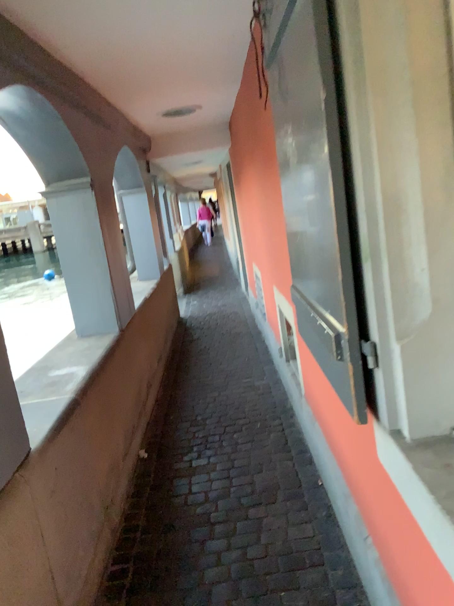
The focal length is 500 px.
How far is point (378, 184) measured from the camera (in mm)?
1045

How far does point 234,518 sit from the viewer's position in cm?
227

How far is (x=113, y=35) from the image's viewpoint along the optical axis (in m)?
2.21

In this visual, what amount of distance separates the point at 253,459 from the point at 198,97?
244cm

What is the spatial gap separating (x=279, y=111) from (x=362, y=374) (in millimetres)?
934

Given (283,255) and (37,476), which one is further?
(283,255)

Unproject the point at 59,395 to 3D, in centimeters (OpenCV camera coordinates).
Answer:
(-70, 41, 211)

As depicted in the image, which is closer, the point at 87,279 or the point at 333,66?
the point at 333,66

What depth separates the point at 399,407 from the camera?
1.16 meters

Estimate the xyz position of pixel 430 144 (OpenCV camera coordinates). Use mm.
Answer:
(407, -302, 1001)

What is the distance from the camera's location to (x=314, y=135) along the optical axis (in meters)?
1.22

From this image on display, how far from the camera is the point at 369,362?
1.22m

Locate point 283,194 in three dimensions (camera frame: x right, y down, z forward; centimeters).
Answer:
(18, -32, 156)

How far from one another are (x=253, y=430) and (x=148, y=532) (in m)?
0.99

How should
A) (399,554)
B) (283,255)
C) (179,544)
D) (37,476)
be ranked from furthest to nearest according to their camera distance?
(283,255) > (179,544) > (37,476) > (399,554)

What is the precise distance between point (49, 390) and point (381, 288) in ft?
5.15

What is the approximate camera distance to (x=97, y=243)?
10.2 feet

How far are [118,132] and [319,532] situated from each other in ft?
10.2

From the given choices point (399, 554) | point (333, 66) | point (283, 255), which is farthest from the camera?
point (283, 255)

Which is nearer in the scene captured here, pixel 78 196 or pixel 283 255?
pixel 78 196

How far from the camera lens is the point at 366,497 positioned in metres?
1.51

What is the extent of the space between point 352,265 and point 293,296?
0.65 meters

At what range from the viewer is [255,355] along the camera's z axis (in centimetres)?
436
